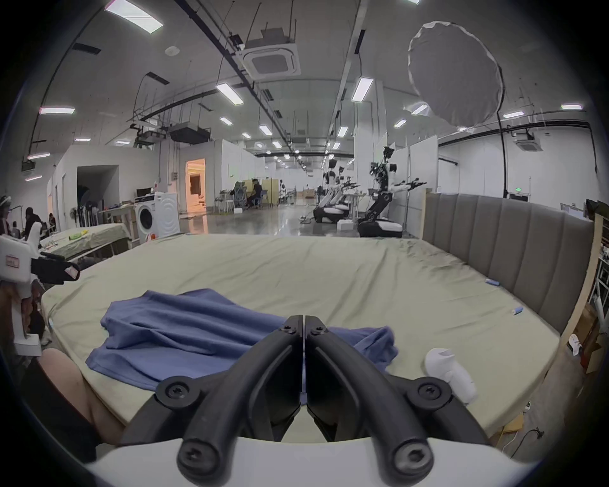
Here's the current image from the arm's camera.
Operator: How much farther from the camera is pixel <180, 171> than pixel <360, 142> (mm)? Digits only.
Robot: 1062
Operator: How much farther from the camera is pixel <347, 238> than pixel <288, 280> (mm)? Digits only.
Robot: 556
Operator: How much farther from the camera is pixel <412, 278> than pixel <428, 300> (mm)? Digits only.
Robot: 137
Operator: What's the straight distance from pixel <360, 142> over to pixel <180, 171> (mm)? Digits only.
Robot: 7749
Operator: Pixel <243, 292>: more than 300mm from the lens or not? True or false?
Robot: true
